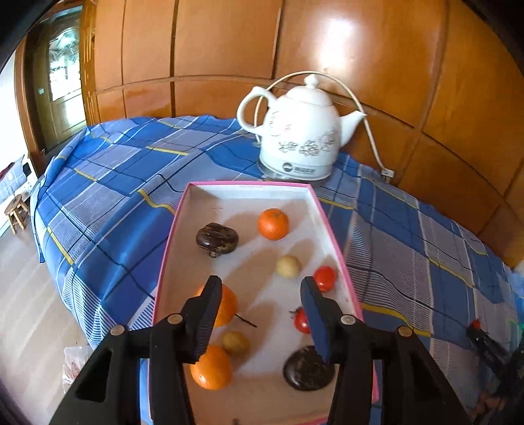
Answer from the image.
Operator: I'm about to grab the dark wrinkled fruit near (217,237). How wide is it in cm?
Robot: 4.2 cm
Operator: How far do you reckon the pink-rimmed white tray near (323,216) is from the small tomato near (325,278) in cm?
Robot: 9.1 cm
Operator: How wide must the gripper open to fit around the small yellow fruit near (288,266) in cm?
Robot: 2.6 cm
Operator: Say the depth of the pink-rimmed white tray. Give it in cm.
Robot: 25.7 cm
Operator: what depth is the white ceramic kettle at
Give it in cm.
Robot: 29.0 cm
